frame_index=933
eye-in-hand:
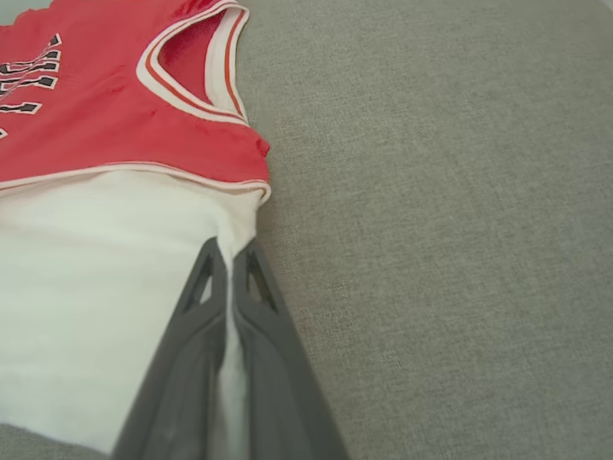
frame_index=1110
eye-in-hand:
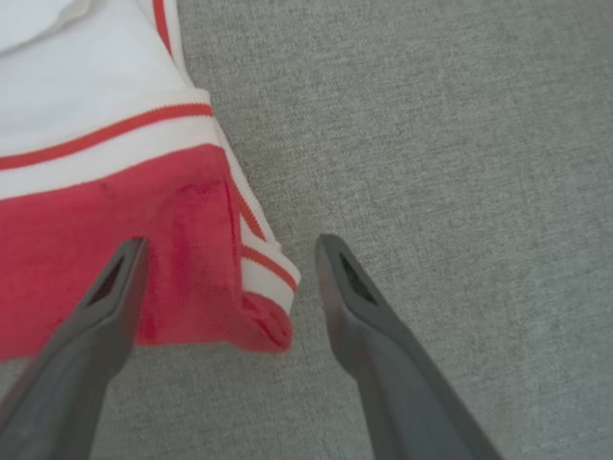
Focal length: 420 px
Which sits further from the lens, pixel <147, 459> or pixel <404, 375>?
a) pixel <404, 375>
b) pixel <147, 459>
b)
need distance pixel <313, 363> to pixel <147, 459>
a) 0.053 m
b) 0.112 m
a)
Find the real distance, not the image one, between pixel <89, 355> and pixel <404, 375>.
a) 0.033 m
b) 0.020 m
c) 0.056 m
c)
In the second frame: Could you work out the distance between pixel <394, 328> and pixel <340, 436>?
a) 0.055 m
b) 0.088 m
a)
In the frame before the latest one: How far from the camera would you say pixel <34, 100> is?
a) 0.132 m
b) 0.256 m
b)
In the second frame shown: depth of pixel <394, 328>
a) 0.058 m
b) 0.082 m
b)
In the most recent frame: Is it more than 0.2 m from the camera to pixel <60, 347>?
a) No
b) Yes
a)
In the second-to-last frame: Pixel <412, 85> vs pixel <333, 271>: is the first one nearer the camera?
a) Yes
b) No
b)
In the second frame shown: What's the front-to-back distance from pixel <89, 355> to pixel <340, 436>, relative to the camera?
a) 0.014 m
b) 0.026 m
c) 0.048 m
c)
